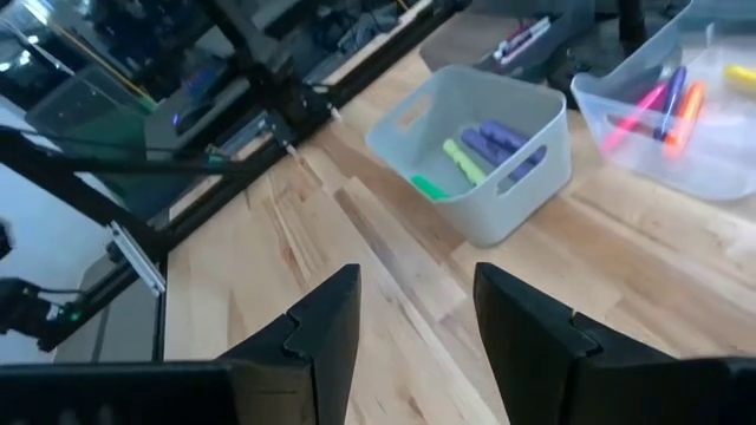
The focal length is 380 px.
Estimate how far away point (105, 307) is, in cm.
71.5
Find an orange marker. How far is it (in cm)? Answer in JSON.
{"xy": [678, 136], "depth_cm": 26.6}
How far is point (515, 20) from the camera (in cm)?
57.5
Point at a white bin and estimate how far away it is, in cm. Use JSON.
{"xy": [466, 96], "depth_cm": 46.2}
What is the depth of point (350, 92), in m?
0.735
